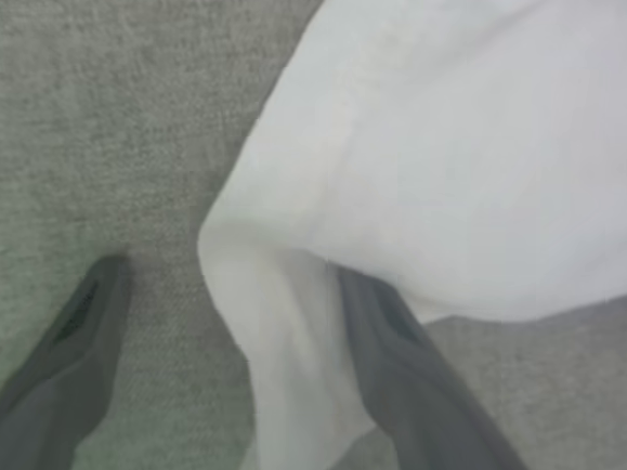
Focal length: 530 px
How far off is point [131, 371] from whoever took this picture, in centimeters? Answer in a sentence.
In camera coordinates, point [131, 371] has a depth of 9.4cm.

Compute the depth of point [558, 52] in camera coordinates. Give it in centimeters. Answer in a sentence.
From the lens, point [558, 52] is about 10.6cm away.

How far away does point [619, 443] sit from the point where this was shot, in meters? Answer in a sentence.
Along the camera's viewing axis, point [619, 443] is 0.138m out.

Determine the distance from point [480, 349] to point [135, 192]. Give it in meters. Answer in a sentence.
The 3D distance between point [480, 349] and point [135, 192] comes to 0.079m.

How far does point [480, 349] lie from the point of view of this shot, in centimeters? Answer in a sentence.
In camera coordinates, point [480, 349] has a depth of 11.9cm.

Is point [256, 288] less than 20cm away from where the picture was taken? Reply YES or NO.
YES

